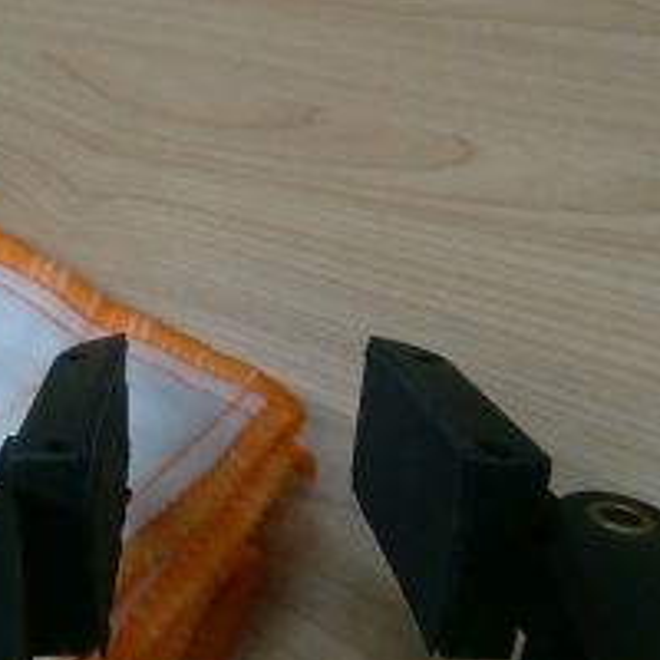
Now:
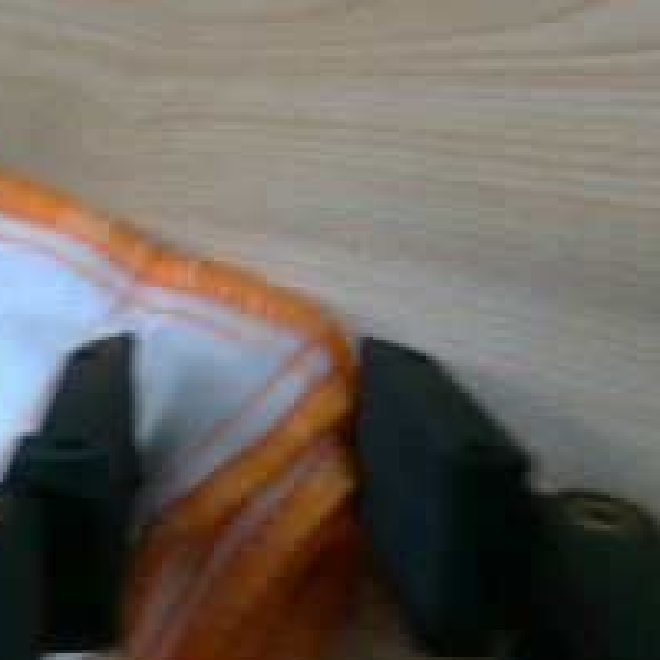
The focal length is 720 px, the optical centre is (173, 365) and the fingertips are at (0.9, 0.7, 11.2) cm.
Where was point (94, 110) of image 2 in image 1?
[50, 177]
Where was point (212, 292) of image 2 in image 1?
[163, 343]
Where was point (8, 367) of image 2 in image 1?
out of view
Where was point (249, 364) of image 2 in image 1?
[196, 406]
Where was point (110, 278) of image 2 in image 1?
[66, 322]
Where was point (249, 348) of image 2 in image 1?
[195, 393]
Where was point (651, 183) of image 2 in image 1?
[495, 308]
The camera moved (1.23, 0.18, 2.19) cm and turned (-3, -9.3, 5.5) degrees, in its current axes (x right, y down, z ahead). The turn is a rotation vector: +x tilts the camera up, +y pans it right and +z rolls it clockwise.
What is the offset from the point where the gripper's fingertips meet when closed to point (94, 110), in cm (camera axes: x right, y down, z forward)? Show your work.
Match in image 1: (50, 177)
Lens distortion: small
Without the rotation = (50, 177) rotated by (3, 9.3, -5.5) degrees = (148, 147)
Shift in x = 148 - 94 = 54 px
Pixels from centre = 148 - 173 = -25 px
Depth = (focal length × move right - pixels from centre × move ahead) / shift = (720 × 1.23 - (-25) × 2.19) / 54 = (885.6 - (-54.75)) / 54 = 940.35 / 54 = 17.4 cm
Right of the camera = (x - centre x) × depth / focal length = (94 - 173) × 17.4 / 720 = -1.9 cm
Down from the camera = (y - centre y) × depth / focal length = (110 - 365) × 17.4 / 720 = -6.2 cm
Offset = (right, down, depth) - fingertips = (-1.9, -6.2, 17.4) - (0.9, 0.7, 11.2) = (-2.8, -6.9, 6.2) cm
Between the fingers? no
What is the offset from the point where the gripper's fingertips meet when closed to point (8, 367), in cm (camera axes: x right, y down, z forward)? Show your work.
Match in image 1: out of view, so can't triangulate
Estimated depth ≈ 12.2 cm
Right of the camera = (x - centre x) × depth / focal length = (8 - 173) × 12.2 / 720 = -2.8 cm
Down from the camera = (y - centre y) × depth / focal length = (367 - 365) × 12.2 / 720 = 0.0 cm
Offset = (right, down, depth) - fingertips = (-2.8, 0.0, 12.2) - (0.9, 0.7, 11.2) = (-3.7, -0.7, 1.0) cm
Between the fingers? maybe
